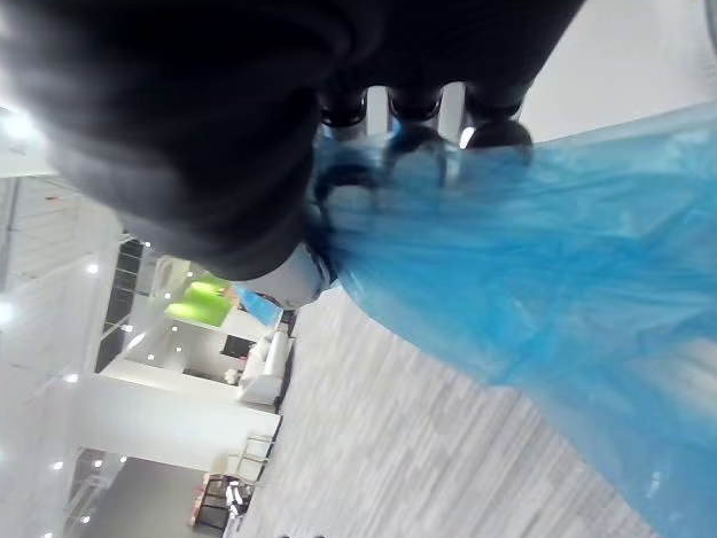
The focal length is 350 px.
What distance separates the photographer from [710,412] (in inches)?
5.05

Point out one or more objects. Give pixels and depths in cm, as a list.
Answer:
- bag [530, 281]: 10.6 cm

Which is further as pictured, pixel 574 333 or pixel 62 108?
pixel 574 333

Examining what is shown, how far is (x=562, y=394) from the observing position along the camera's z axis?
18.6 cm

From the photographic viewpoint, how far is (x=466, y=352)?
10.8cm

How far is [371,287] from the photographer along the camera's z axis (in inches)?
4.34

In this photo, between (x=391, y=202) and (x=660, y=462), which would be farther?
(x=660, y=462)

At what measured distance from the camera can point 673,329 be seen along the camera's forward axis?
0.401 feet

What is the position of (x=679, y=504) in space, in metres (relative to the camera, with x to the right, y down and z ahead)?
(0.181, 0.132, 0.190)

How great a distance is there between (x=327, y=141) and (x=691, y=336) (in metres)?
0.14

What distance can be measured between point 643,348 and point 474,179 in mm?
94

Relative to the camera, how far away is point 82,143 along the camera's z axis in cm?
4.7

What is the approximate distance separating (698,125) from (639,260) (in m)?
0.05

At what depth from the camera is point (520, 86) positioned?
0.09 metres

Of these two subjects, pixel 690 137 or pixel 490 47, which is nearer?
pixel 490 47

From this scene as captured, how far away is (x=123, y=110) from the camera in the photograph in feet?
0.14

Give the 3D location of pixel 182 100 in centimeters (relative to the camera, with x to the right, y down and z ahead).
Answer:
(-2.2, -2.1, 4.4)

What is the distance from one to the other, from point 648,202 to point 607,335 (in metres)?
0.04
